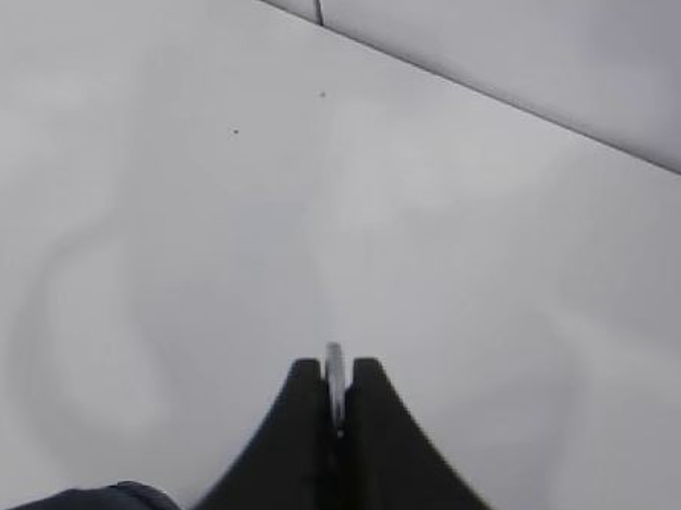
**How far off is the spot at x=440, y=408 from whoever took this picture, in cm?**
About 29.8 cm from the camera.

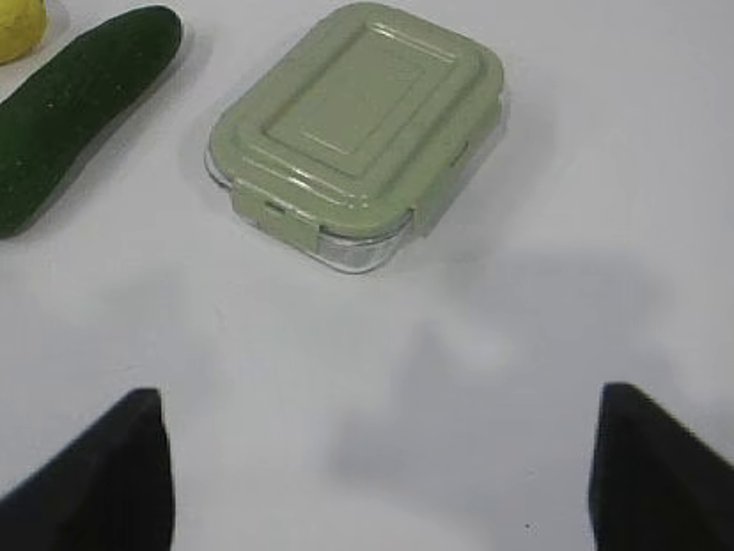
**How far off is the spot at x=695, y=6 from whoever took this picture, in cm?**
About 54.6 cm from the camera.

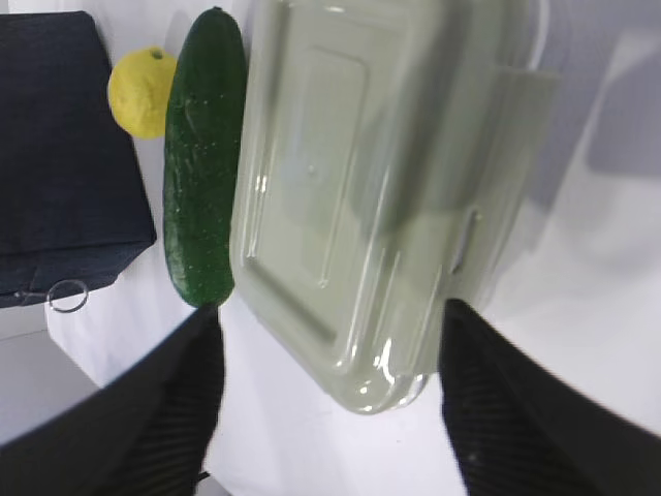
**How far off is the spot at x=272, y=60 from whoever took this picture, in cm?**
About 16.6 cm from the camera.

